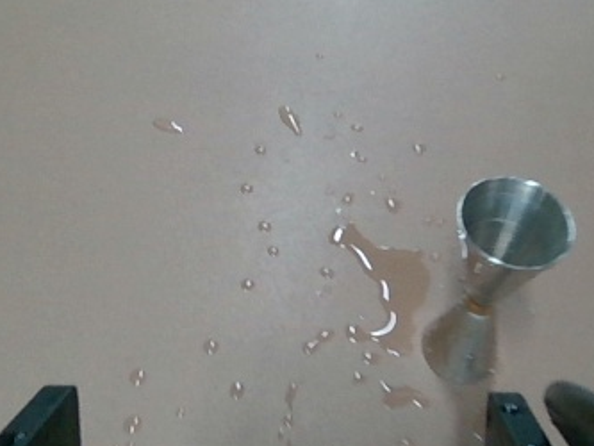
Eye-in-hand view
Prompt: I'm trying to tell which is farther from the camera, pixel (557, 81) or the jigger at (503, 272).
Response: Pixel (557, 81)

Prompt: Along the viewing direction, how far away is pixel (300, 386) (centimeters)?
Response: 36.3 cm

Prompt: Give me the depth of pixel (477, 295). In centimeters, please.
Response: 32.1 cm

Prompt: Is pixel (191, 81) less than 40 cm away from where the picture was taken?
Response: No

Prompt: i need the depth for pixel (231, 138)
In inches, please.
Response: 18.2 in

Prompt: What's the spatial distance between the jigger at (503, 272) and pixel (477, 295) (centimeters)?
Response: 4.6 cm

